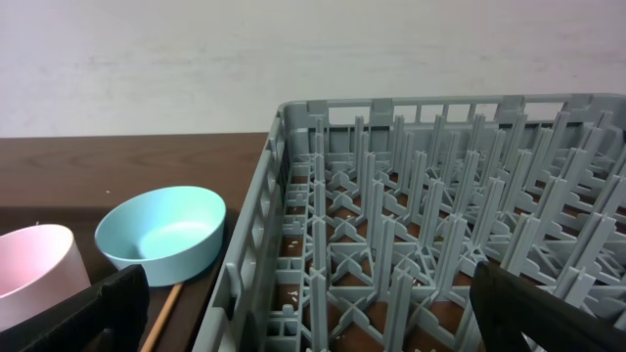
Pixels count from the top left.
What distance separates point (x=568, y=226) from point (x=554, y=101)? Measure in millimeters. 197 mm
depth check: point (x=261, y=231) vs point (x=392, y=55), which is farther point (x=392, y=55)
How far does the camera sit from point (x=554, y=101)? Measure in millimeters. 444 mm
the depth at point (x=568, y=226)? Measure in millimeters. 347 mm
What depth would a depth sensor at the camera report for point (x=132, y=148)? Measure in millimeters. 586 mm
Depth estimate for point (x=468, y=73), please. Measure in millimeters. 540 mm
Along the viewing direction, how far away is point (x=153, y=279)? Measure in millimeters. 280 mm
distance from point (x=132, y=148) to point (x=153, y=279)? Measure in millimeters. 388 mm
